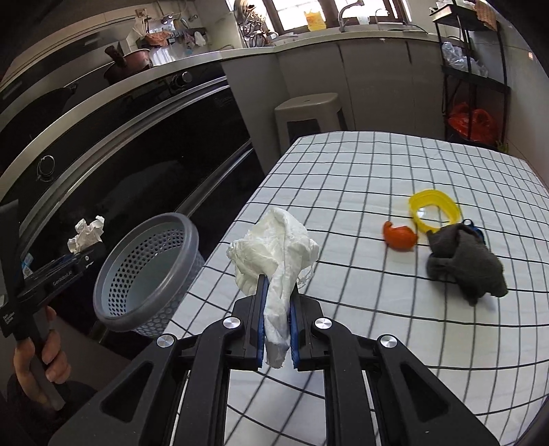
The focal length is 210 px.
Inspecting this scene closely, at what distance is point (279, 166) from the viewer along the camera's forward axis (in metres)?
0.440

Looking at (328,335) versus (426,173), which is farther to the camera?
(426,173)

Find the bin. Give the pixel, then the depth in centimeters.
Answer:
[151, 274], 45.5 centimeters

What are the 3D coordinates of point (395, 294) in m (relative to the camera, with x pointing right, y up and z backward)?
(0.121, -0.061, -0.183)

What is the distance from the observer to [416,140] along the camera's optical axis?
0.364m

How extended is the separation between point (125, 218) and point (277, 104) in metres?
0.886

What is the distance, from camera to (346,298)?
199mm

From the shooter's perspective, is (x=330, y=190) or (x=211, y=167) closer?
(x=330, y=190)

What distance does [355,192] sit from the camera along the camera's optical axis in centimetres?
31.0

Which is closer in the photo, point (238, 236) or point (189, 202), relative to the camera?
point (238, 236)

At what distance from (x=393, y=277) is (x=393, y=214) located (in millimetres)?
99

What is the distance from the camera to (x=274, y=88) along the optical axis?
34.97 inches

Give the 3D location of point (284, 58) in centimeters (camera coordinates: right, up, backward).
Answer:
(4.4, 95.8, -85.2)

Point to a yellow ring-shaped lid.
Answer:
(434, 208)

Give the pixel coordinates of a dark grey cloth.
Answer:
(467, 261)

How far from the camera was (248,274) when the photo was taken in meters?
0.129

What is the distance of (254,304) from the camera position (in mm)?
91

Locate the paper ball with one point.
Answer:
[86, 233]

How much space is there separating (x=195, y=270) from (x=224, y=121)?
0.582 metres

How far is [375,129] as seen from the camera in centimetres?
96.8

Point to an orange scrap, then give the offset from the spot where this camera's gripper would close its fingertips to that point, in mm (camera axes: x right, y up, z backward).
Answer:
(400, 237), offset (138, 33, -78)

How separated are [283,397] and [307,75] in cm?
125.9
